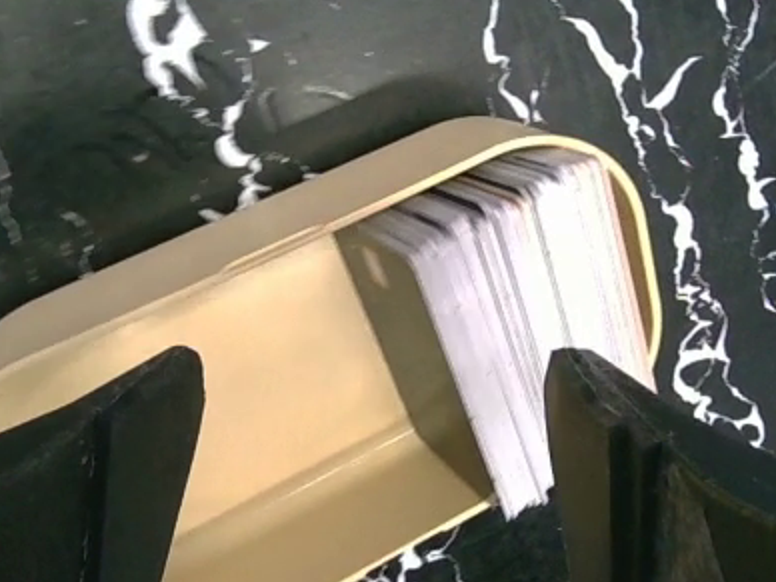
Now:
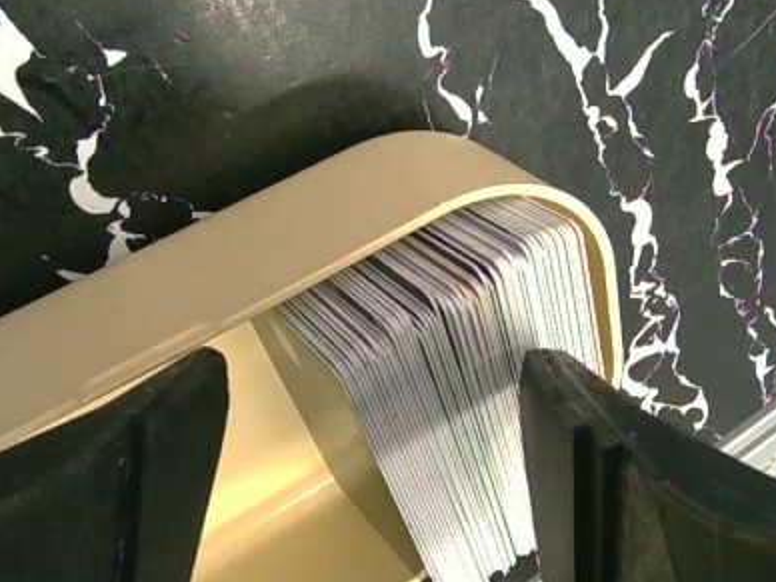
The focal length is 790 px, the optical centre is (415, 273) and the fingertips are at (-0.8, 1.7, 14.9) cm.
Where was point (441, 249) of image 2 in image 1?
[494, 181]
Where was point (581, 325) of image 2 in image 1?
[613, 262]
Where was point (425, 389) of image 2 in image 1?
[482, 285]
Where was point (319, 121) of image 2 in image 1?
[405, 109]
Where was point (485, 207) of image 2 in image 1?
[530, 153]
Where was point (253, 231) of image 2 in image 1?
[350, 175]
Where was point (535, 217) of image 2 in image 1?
[569, 157]
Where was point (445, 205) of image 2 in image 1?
[497, 147]
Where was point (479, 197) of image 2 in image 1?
[524, 143]
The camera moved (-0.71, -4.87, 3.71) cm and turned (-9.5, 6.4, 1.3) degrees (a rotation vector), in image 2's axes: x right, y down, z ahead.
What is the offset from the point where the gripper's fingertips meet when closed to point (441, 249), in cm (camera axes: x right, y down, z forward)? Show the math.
Match in image 1: (494, 181)
Lens distortion: small
Corrected for the turn = (494, 181) rotated by (9.5, -6.4, -1.3) degrees = (403, 44)
Shift in y = 44 - 249 = -205 px
Pixels from centre = 44 - 273 = -229 px
Depth = (focal length * move down - pixels from centre * move ahead) / shift = (790 * (-4.87) - (-229) * 3.71) / (-205) = (-3847.3 - (-849.59)) / (-205) = -2997.71 / (-205) = 14.6 cm
Right of the camera = (x - centre x) * depth / focal length = (441 - 415) * 14.6 / 790 = 0.5 cm
Down from the camera = (y - centre y) * depth / focal length = (249 - 273) * 14.6 / 790 = -0.4 cm
Offset = (right, down, depth) - fingertips = (0.5, -0.4, 14.6) - (-0.8, 1.7, 14.9) = (1.3, -2.1, -0.3) cm
Would the fingertips close on that exact spot? maybe
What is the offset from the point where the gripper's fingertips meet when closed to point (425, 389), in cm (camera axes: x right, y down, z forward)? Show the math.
Match in image 1: (482, 285)
Lens distortion: small
Corrected for the turn = (482, 285) rotated by (9.5, -6.4, -1.3) degrees = (392, 153)
Shift in y = 153 - 389 = -236 px
Pixels from centre = 153 - 273 = -120 px
Depth = (focal length * move down - pixels from centre * move ahead) / shift = (790 * (-4.87) - (-120) * 3.71) / (-236) = (-3847.3 - (-445.2)) / (-236) = -3402.1 / (-236) = 14.4 cm
Right of the camera = (x - centre x) * depth / focal length = (425 - 415) * 14.4 / 790 = 0.2 cm
Down from the camera = (y - centre y) * depth / focal length = (389 - 273) * 14.4 / 790 = 2.1 cm
Offset = (right, down, depth) - fingertips = (0.2, 2.1, 14.4) - (-0.8, 1.7, 14.9) = (1.0, 0.4, -0.5) cm
Would the fingertips close on that exact spot? yes
